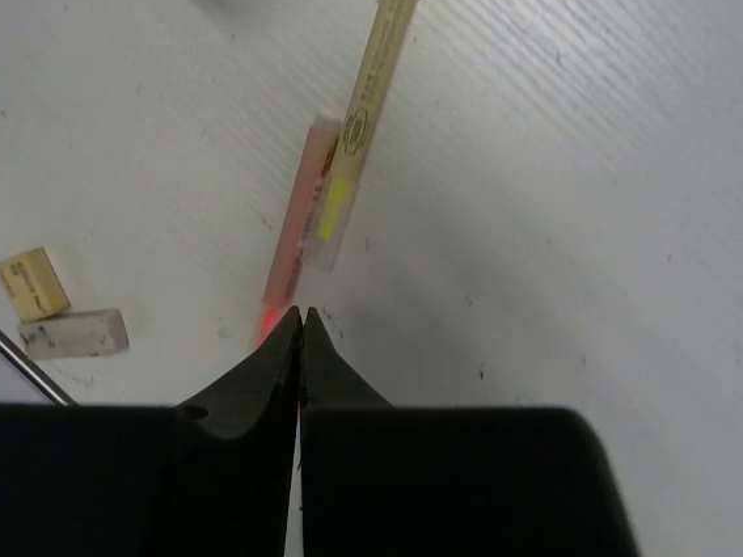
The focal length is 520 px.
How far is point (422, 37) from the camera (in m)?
0.182
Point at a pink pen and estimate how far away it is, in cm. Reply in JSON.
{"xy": [321, 136], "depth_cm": 19.5}
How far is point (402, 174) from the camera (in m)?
0.198
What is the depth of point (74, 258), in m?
0.248
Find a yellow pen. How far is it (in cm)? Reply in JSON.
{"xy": [397, 1], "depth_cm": 17.5}
